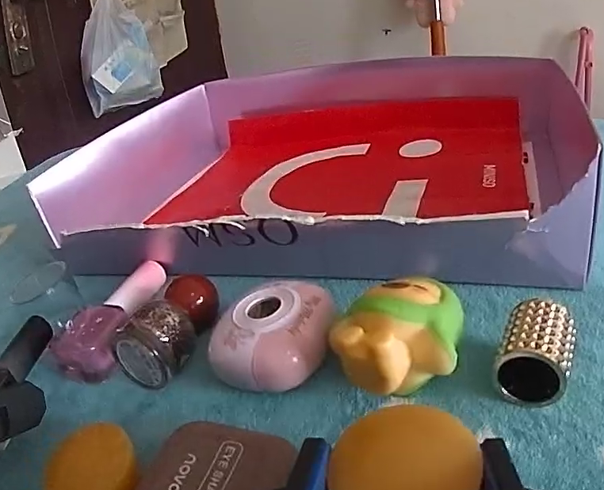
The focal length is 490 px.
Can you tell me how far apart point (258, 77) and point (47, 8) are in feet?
2.59

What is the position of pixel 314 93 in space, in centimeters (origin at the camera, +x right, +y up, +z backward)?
(0.6, 13.1, -40.6)

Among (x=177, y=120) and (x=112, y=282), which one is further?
(x=177, y=120)

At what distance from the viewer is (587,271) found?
0.18 m

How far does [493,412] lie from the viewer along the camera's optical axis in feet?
0.47

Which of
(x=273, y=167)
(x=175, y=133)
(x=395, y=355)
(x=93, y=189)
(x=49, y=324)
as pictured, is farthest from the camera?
(x=175, y=133)

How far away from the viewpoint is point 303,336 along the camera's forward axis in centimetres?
16.8

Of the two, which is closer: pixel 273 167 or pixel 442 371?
pixel 442 371

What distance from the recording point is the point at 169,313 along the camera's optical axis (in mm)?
196

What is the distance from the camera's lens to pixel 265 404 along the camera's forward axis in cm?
17.0

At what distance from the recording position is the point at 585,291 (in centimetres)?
18.3

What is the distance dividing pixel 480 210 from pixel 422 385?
0.13 meters

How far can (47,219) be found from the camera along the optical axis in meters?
0.29

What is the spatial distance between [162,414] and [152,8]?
3.948 ft

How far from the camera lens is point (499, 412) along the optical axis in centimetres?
14.2

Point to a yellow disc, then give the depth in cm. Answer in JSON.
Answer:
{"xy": [405, 485], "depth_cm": 9.6}

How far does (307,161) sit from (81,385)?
239 mm

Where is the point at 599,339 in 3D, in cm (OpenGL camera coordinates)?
(11.3, -3.4, -15.7)
